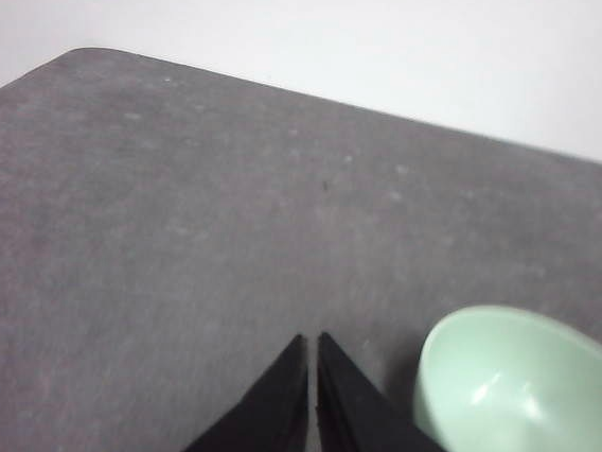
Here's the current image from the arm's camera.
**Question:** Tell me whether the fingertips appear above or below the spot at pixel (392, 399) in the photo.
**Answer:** above

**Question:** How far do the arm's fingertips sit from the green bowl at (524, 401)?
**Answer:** approx. 0.223 meters

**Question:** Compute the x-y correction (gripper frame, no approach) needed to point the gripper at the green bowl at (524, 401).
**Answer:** right 0.126 meters, down 0.127 meters

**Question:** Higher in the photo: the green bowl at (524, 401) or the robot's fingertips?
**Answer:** the robot's fingertips

